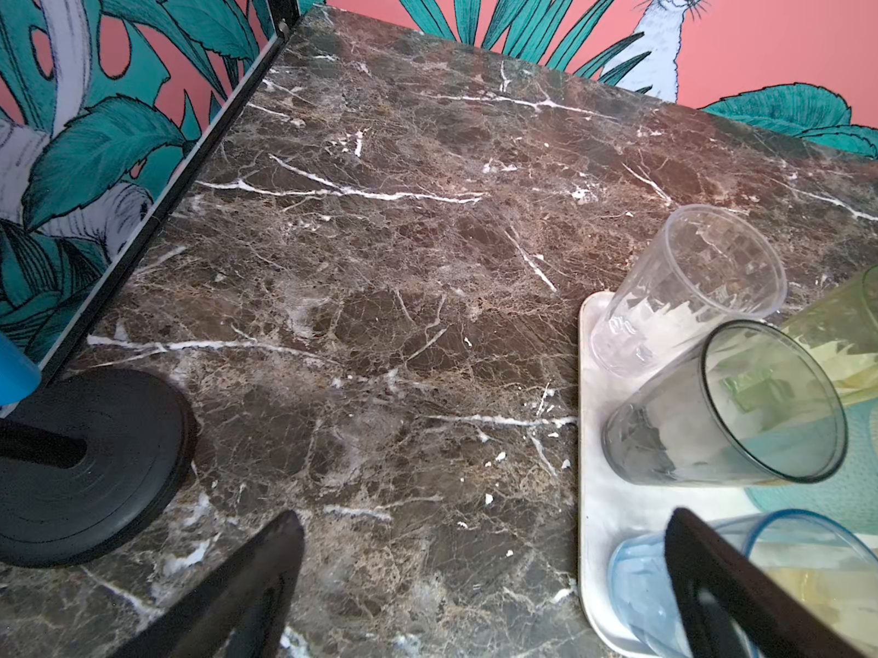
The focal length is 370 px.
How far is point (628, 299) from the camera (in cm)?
27.8
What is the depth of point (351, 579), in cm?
24.7
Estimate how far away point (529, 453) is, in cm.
30.4
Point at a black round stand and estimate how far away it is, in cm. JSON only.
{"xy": [46, 515], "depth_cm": 21.7}
